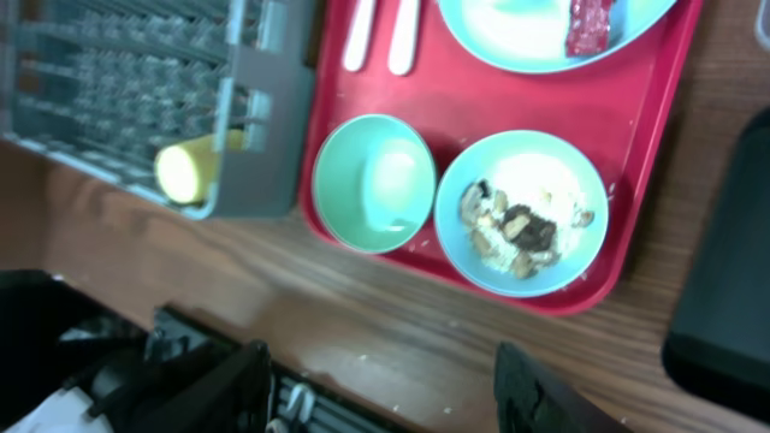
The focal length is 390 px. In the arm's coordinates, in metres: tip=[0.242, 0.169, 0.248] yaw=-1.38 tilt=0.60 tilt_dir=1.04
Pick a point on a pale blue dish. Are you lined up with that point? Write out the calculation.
Pale blue dish: at (474, 166)
Spot straight below the gripper: (519, 247)
Offset right in the picture ≈ -0.035 m
Offset up in the picture ≈ 0.065 m
Picture right, in the arm's axes = (cos(yaw), sin(yaw)) = (cos(-1.38), sin(-1.38)) = (0.190, -0.982)
Picture up, in the arm's axes = (-sin(yaw), cos(yaw)) = (0.982, 0.190)
Move = offset right · picture right + offset up · picture up = -0.035 · (0.190, -0.982) + 0.065 · (0.982, 0.190) = (0.057, 0.047) m
New position = tip + move = (0.242, 0.169) + (0.057, 0.047) = (0.299, 0.216) m
Length of the move = √(0.057² + 0.047²) = 0.074 m
Lined up (within 0.02 m)? 0.074 ≥ 0.02, so no
